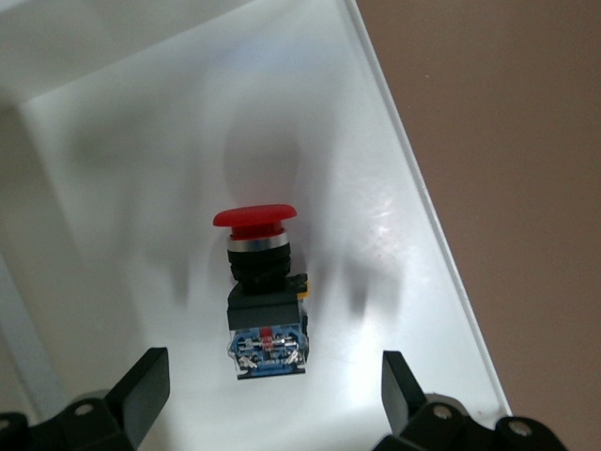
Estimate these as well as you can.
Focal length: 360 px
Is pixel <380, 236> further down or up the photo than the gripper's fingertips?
up

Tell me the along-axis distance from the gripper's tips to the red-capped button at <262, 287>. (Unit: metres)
0.016

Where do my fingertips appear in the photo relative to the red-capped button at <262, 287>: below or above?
below

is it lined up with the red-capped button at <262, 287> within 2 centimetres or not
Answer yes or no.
no

